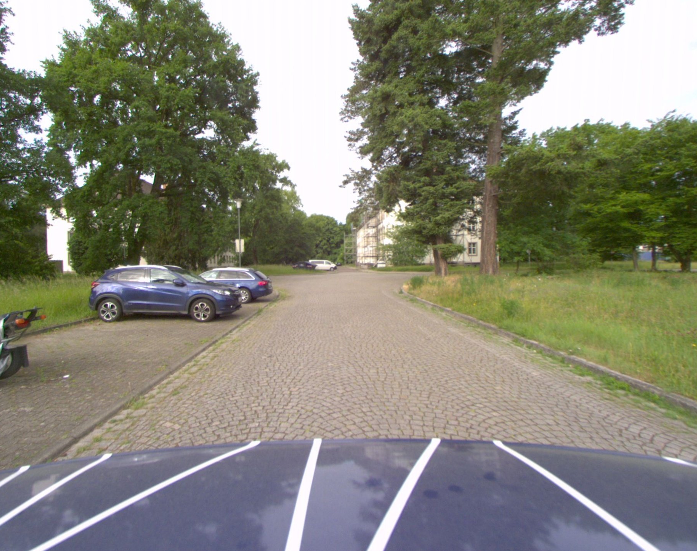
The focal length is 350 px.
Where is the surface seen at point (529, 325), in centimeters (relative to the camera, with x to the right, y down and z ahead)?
(386, 106, 797)

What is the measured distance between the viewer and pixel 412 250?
4932cm

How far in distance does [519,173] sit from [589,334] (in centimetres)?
1397

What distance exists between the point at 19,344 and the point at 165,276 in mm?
4957

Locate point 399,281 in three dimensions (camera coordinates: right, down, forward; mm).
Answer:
(3948, 461, 28241)

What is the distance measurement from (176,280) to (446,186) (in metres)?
17.5

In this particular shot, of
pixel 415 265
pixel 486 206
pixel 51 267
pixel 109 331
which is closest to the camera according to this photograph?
pixel 109 331

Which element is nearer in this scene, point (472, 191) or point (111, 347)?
point (111, 347)

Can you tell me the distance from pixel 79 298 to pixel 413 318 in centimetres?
1053

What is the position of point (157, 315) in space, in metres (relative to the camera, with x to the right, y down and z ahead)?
(-5.26, 1.09, 9.24)

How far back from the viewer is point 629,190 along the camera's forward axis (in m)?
29.6

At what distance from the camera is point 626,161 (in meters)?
17.1

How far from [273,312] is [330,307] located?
2059 mm

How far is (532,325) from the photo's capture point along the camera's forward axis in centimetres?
796

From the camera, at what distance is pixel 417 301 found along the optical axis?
14.9 m

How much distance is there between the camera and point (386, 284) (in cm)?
2519

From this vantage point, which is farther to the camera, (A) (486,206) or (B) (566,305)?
(A) (486,206)

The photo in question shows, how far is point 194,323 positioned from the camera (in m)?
9.28

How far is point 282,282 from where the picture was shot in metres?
28.4

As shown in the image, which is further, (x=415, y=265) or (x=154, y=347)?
(x=415, y=265)

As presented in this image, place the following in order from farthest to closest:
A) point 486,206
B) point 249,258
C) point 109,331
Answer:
point 249,258
point 486,206
point 109,331

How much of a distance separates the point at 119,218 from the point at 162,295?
20092 mm

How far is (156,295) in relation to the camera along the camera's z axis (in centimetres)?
924
